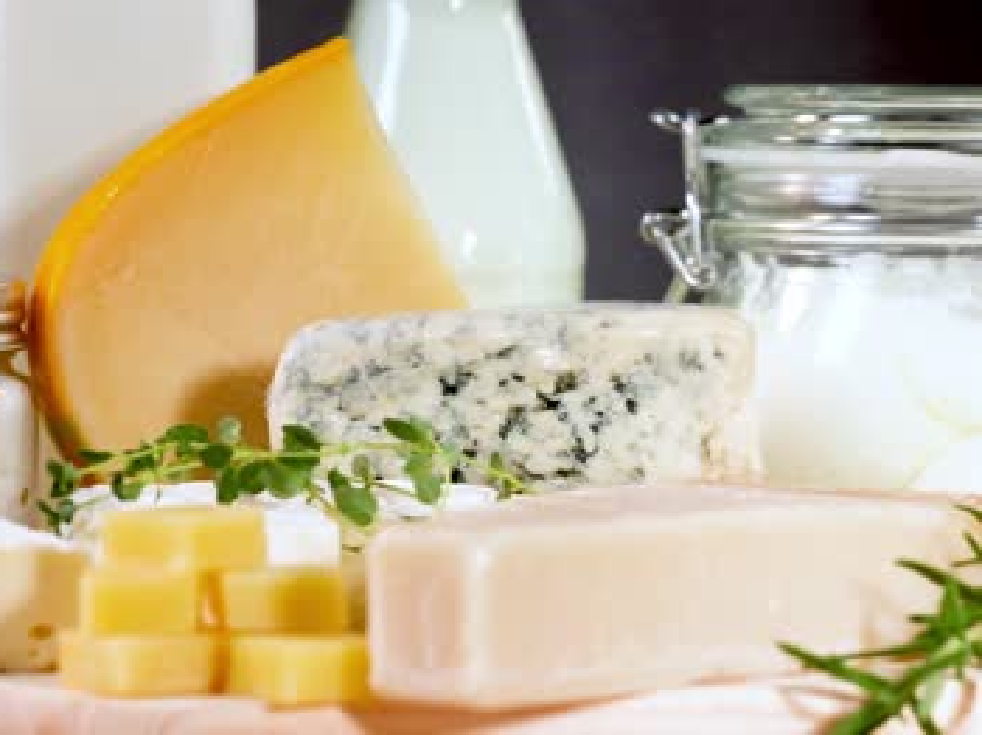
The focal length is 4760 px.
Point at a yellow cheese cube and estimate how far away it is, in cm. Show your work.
Pixel: (186, 537)
Edge pixels: (102, 537), (265, 537)
Span in pixels = 265 - 102 = 163 px
Physical span ~ 3.8 cm
Distance from the camera = focal length * physical span / span in pixels = 4760 * 3.8 / 163 = 111.0 cm
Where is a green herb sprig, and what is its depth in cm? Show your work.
Pixel: (276, 469)
Edge pixels: (51, 475), (506, 464)
Span in pixels = sqrt((506 - 51)**2 + (475 - 464)**2) = 455 px
Physical span ~ 11.8 cm
Distance from the camera = focal length * physical span / span in pixels = 4760 * 11.8 / 455 = 123.4 cm
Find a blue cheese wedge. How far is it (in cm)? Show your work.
Pixel: (540, 388)
Edge pixels: (276, 371), (747, 399)
Span in pixels = sqrt((747 - 276)**2 + (399 - 371)**2) = 472 px
Physical span ~ 12.7 cm
Distance from the camera = focal length * physical span / span in pixels = 4760 * 12.7 / 472 = 128.1 cm
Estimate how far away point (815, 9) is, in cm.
166.7
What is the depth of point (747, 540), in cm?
111.4
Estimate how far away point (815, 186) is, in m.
1.342
